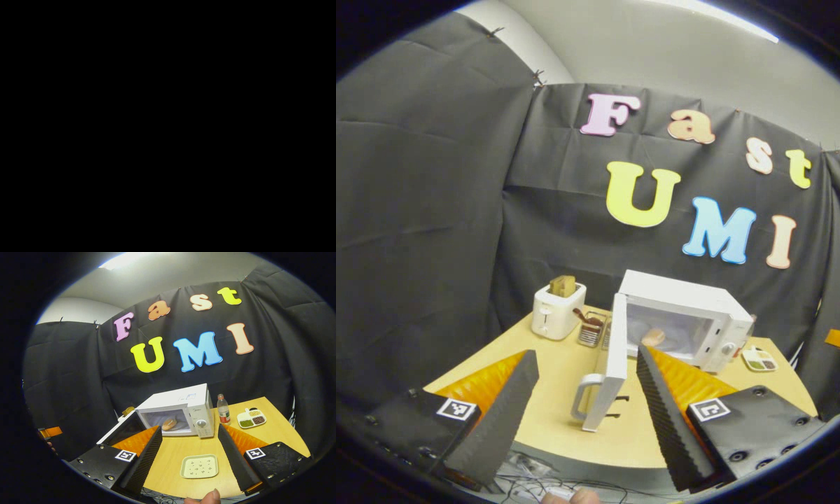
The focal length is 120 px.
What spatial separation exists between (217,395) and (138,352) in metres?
0.800

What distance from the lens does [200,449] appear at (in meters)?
0.407

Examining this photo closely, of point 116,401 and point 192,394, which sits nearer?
point 192,394

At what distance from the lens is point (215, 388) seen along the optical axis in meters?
0.815

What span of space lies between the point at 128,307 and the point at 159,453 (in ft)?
4.855

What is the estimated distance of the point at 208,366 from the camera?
0.810 m

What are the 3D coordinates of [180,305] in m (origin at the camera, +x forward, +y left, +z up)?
(0.798, -0.080, 0.742)

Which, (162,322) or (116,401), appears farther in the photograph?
(116,401)

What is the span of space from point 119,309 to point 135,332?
2000 millimetres

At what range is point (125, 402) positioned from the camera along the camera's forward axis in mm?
1123

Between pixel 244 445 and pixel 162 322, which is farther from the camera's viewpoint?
pixel 162 322

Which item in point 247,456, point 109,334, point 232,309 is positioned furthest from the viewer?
point 109,334

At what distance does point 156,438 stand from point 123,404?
115.4 cm

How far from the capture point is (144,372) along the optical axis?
0.991 metres

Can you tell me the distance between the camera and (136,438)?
0.367 feet

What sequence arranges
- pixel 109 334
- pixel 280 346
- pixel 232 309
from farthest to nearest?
pixel 109 334 → pixel 232 309 → pixel 280 346

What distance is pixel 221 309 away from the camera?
2.280 feet

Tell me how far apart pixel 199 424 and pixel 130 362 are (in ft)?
2.818

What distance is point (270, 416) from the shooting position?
0.377m

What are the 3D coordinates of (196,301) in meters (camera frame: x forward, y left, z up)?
(0.750, -0.213, 0.783)

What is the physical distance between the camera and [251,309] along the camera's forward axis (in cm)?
58.6

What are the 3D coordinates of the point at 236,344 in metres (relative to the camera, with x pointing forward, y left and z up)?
(0.705, -0.516, 0.305)

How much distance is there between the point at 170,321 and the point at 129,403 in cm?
98.0
